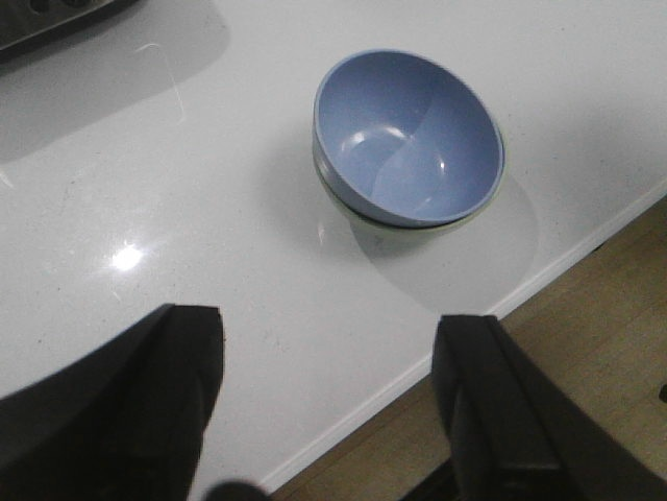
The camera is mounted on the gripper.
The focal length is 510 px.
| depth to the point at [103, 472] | 0.075 m |
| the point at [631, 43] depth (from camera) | 0.468 m |
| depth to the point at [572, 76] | 0.451 m |
